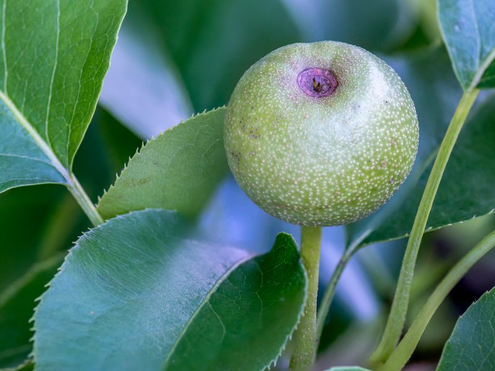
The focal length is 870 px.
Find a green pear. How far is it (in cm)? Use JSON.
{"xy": [320, 132], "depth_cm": 13.0}
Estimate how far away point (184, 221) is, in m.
0.160
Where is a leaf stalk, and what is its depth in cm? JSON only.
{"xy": [418, 232], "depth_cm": 14.0}
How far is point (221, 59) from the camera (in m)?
0.189
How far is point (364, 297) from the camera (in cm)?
19.5
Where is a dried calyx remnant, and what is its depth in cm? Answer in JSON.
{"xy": [317, 82], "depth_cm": 13.5}
